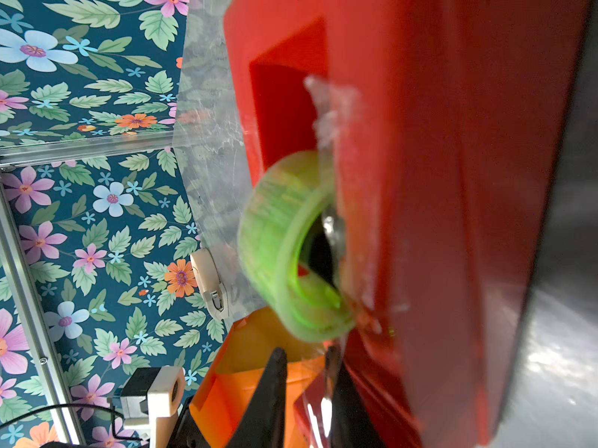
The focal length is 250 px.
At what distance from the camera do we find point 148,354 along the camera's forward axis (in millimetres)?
727

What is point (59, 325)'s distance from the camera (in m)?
0.634

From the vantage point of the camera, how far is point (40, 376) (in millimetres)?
594

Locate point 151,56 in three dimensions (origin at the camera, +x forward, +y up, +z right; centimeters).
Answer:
(41.3, 26.3, -24.8)

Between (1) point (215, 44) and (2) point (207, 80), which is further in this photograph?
(2) point (207, 80)

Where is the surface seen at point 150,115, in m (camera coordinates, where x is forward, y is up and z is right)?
(0.604, 0.249, -0.362)

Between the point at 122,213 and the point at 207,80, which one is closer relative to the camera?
the point at 207,80

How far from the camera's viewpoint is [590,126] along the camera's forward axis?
63mm

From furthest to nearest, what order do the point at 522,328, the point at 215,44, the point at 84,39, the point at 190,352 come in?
1. the point at 190,352
2. the point at 84,39
3. the point at 215,44
4. the point at 522,328

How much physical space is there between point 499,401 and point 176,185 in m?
0.831

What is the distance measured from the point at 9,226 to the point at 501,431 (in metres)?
0.891

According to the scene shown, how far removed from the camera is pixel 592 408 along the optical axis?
78mm

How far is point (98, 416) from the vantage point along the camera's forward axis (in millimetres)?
667

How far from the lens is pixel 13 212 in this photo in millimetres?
599

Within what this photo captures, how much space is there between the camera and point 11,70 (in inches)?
14.57

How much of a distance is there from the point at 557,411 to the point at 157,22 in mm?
511

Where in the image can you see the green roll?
[286,249]

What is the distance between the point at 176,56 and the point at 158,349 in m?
0.717
